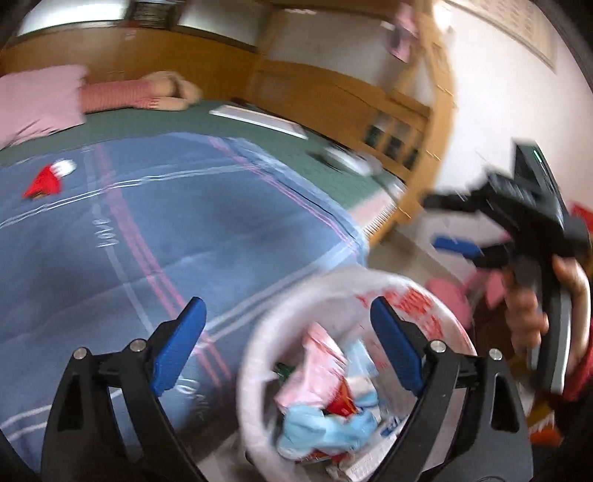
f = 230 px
Operator: What's the z-distance of point (378, 221) from the camera, in inches?
Robot: It's 24.2 inches away.
Operator: What's the distance to point (359, 381) from the camera position, in inches?
Robot: 9.8 inches from the camera.
Operator: Which is further into the scene, point (222, 347) or point (132, 375)?
Robot: That's point (222, 347).
Operator: I'd like to know which is nearer the camera: point (128, 148) or point (239, 295).
Robot: It looks like point (239, 295) is nearer.
Operator: Can you tell how far point (137, 348) is from the camera, in inches?
Robot: It's about 2.5 inches away.
